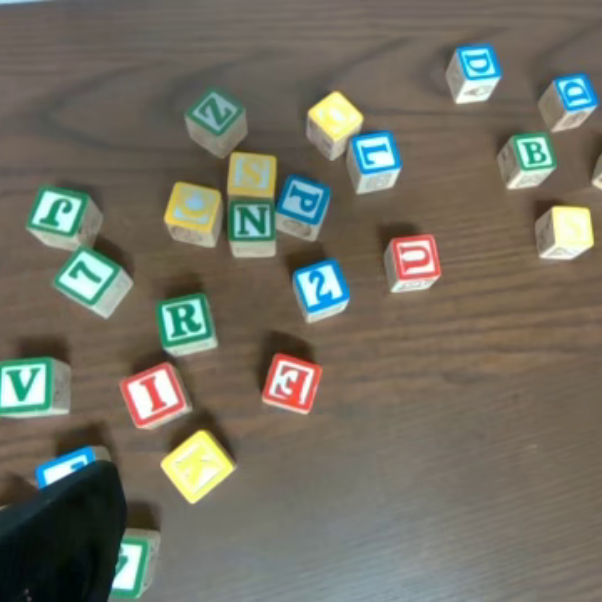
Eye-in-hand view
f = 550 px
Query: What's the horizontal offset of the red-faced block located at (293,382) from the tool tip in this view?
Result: About 5.2 cm to the left, I think.
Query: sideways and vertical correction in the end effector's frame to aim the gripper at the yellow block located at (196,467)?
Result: Go 10.5 cm to the left and 15.0 cm down.
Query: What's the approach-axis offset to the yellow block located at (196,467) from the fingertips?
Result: Approximately 16.6 cm.
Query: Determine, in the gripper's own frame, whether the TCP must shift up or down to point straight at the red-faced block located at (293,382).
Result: Move the gripper down.
